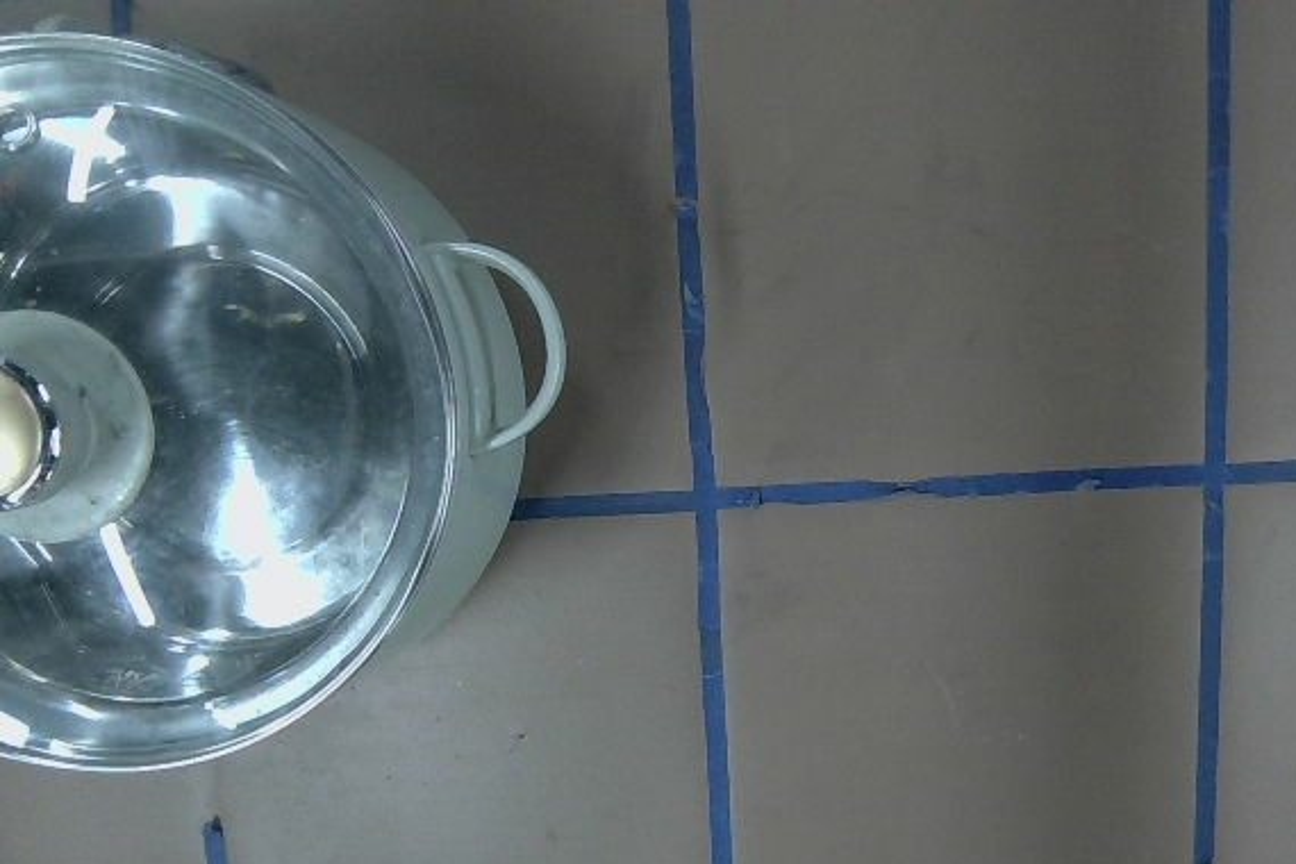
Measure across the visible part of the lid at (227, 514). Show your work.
Actual size ≈ 21.9 cm
Edges: (227, 78), (227, 749)
Apparent size = 749 - 78 = 671 px
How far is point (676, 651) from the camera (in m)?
0.50
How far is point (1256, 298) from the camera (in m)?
0.48
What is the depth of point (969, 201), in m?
0.47
